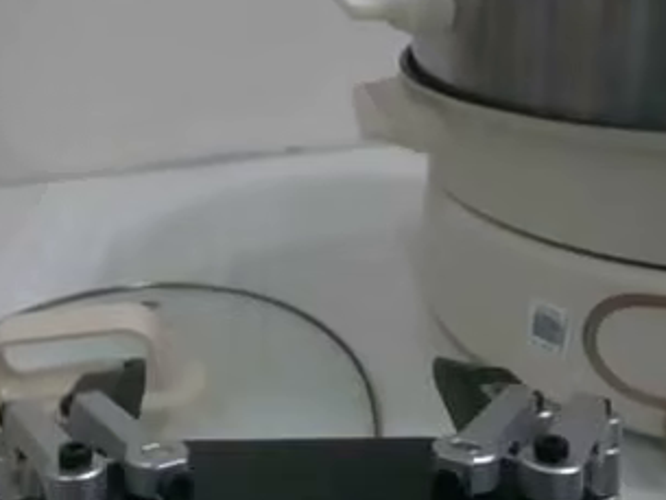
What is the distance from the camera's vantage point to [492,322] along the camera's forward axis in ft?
1.18

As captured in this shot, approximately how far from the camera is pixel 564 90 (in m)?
0.28

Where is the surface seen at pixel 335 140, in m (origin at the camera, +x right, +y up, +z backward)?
(0.000, 0.108, -0.706)

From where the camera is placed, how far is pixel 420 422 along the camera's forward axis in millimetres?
358

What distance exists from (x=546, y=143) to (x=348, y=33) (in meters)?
0.41

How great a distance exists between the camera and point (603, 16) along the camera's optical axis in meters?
0.26

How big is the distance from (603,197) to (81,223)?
0.43m

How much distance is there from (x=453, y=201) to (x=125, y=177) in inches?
16.12

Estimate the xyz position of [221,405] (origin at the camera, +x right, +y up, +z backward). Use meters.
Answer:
(-0.058, -0.079, -0.371)

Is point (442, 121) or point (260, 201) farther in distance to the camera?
point (260, 201)

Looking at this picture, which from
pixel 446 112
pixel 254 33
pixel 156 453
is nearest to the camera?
pixel 156 453

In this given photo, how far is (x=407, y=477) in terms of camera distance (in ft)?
0.54

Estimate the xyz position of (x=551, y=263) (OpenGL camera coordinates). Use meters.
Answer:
(0.092, -0.005, -0.319)

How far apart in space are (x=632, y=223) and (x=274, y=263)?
0.887ft

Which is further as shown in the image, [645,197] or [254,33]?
[254,33]

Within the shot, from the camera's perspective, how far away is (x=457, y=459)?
0.16m

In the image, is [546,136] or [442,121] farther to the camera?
[442,121]

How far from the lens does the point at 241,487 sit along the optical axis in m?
0.16

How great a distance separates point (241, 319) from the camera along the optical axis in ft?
1.44

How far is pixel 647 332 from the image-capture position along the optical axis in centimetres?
30.5

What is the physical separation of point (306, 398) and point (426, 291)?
0.10 metres

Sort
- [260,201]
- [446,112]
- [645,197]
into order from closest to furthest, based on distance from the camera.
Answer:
[645,197] < [446,112] < [260,201]

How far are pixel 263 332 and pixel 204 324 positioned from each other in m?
0.04
